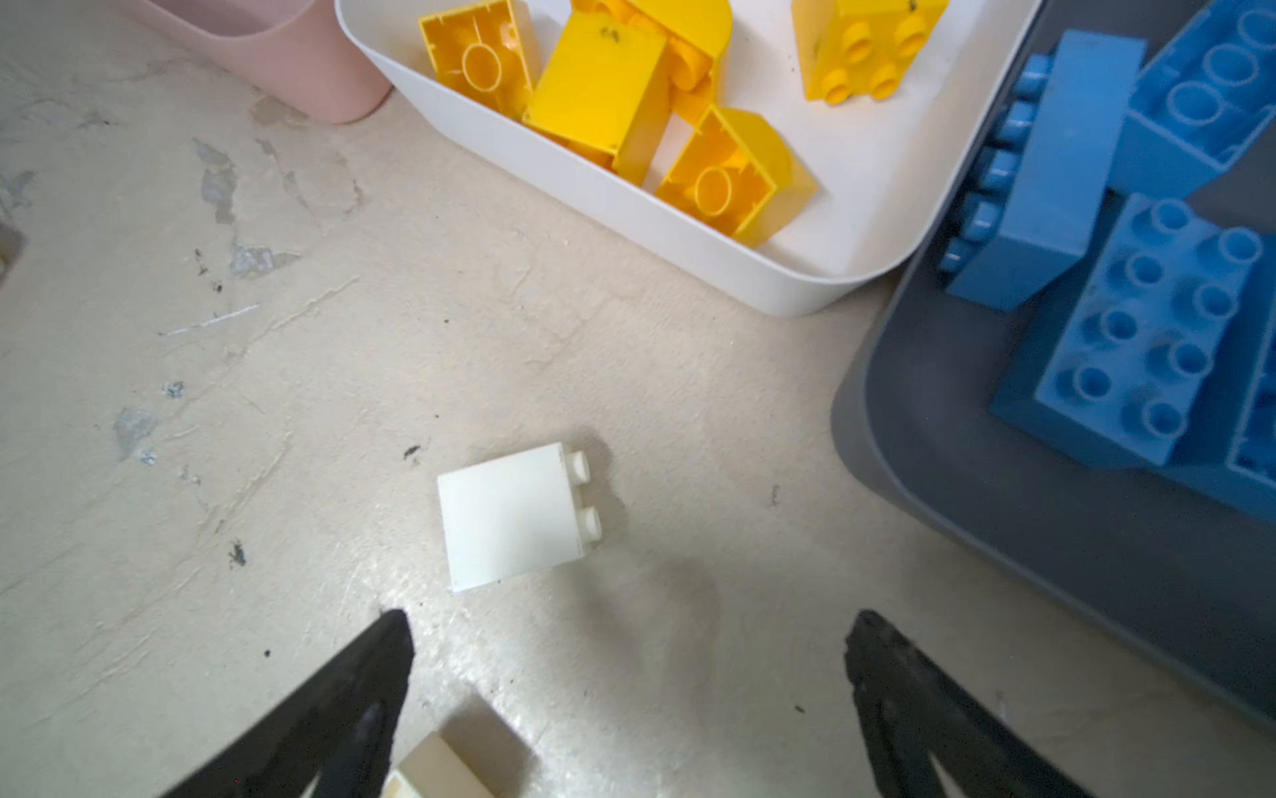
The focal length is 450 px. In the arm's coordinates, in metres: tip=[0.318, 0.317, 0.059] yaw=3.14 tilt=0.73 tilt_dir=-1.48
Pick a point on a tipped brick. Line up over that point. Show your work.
Tipped brick: pixel (514, 514)
Spot straight below the gripper: (637, 612)
Error right in the picture ≈ -0.034 m
Error up in the picture ≈ 0.027 m
Picture right, in the arm's axes = (cos(yaw), sin(yaw)) = (cos(3.14), sin(3.14)) = (-1.000, 0.002)
Picture up, in the arm's axes = (-sin(yaw), cos(yaw)) = (-0.002, -1.000)
Move = error right * picture right + error up * picture up = -0.034 * (-1.000, 0.002) + 0.027 * (-0.002, -1.000) = (0.034, -0.027) m
Target = tip + move = (0.318, 0.317) + (0.034, -0.027) = (0.352, 0.290) m
Length of the move = sqrt(0.034^2 + (-0.027)^2) = 0.043 m
Lined up before moving (within 0.02 m)? 0.043 >= 0.02, so no
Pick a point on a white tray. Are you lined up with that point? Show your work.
White tray: pixel (690, 241)
Spot straight below the gripper: (637, 612)
Error right in the picture ≈ 0.018 m
Error up in the picture ≈ 0.095 m
Picture right, in the arm's axes = (cos(yaw), sin(yaw)) = (cos(3.14), sin(3.14)) = (-1.000, 0.002)
Picture up, in the arm's axes = (-sin(yaw), cos(yaw)) = (-0.002, -1.000)
Move = error right * picture right + error up * picture up = 0.018 * (-1.000, 0.002) + 0.095 * (-0.002, -1.000) = (-0.018, -0.095) m
Target = tip + move = (0.318, 0.317) + (-0.018, -0.095) = (0.300, 0.222) m
Length of the move = sqrt((-0.018)^2 + (-0.095)^2) = 0.097 m
Lined up (within 0.02 m)? 0.097 >= 0.02, so no
